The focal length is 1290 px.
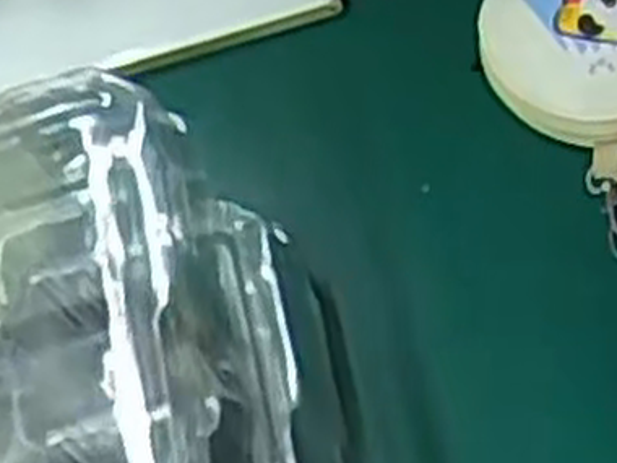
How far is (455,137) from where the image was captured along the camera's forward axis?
18.26 inches

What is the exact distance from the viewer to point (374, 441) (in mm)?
417

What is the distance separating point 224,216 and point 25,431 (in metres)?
0.093

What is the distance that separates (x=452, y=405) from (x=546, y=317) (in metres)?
0.043

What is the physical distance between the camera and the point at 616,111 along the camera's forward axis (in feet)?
1.390

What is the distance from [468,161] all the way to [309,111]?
0.201ft

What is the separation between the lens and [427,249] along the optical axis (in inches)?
17.44

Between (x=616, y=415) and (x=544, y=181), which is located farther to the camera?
(x=544, y=181)

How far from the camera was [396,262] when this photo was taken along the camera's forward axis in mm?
443

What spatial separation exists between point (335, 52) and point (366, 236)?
0.265ft

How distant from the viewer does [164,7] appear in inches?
21.23

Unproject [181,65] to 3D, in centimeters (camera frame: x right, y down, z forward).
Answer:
(-4.6, -6.1, 48.6)

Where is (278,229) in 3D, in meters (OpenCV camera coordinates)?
(-0.010, -0.001, 0.447)

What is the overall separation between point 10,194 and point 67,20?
0.513ft

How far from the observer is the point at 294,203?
1.479ft

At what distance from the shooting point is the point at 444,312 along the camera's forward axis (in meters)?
0.432

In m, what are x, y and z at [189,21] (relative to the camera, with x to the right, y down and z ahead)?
(-0.048, -0.086, 0.547)

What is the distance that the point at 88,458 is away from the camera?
34.0 cm
